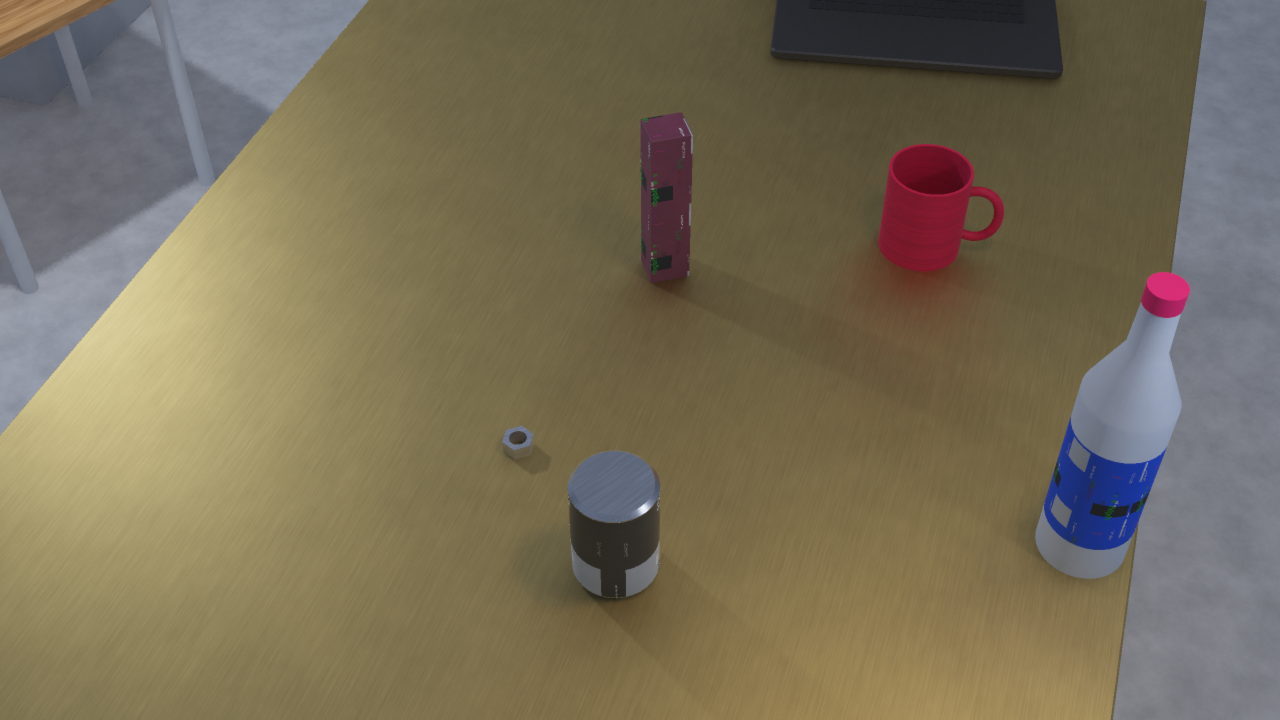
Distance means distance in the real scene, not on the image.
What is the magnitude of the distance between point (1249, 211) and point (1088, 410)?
175.3cm

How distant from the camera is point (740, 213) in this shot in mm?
1584

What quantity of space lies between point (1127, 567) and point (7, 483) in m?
0.983

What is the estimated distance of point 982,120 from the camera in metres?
1.697

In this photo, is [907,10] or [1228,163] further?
[1228,163]

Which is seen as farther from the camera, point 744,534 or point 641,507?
point 744,534

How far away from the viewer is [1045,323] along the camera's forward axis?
57.70 inches

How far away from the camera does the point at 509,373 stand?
1.420m

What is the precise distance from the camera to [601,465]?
3.924 feet

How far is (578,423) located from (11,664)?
51.8 centimetres

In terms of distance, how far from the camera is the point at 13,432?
1.369m

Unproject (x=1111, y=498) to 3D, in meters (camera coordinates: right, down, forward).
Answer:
(0.373, 0.110, 1.175)

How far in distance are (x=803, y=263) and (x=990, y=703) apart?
0.527 meters

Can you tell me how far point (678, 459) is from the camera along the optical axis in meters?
1.344

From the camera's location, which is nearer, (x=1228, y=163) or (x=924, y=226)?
(x=924, y=226)

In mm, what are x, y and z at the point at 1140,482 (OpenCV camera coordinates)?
(392, 96, 1164)

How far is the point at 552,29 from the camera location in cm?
182.9
